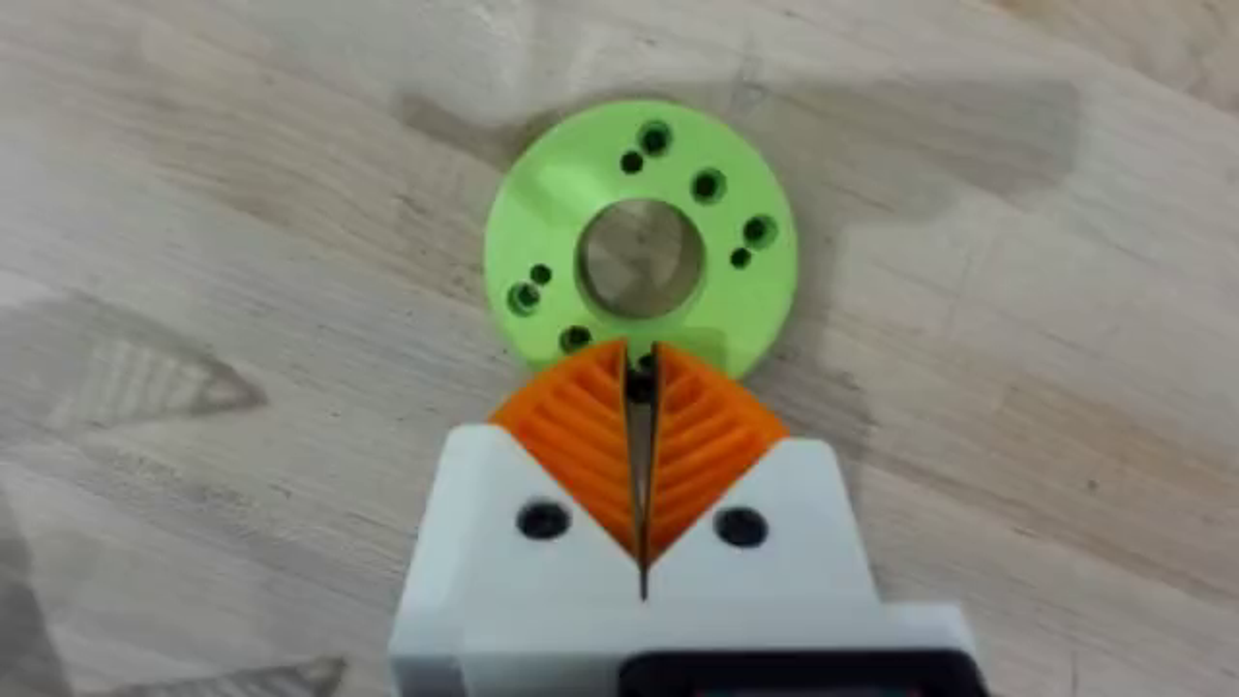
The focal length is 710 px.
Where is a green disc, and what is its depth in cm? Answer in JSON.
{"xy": [630, 151], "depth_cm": 19.3}
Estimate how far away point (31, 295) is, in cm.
22.4
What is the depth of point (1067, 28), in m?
0.202
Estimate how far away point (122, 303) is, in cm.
22.4
